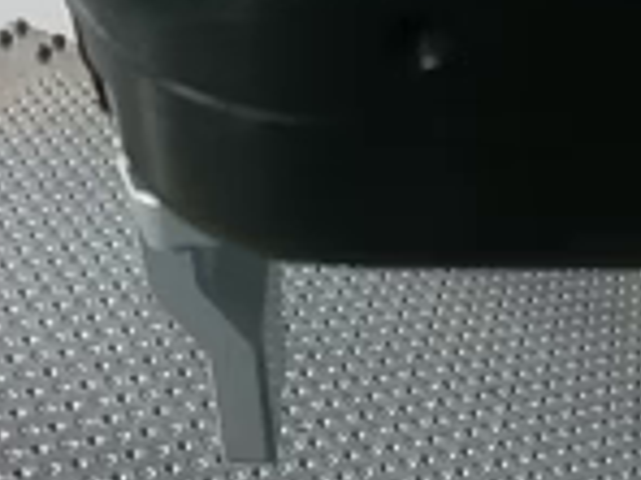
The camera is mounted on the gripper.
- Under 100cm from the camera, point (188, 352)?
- Yes
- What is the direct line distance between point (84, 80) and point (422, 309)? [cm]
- 32.6cm
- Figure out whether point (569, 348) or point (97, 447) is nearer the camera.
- Point (97, 447)
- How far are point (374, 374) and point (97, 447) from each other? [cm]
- 18.7cm
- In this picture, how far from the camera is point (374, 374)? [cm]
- 76.3cm
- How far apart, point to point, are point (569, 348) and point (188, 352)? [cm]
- 26.3cm
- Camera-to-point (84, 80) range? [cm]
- 99.5cm
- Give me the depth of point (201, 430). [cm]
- 67.3cm
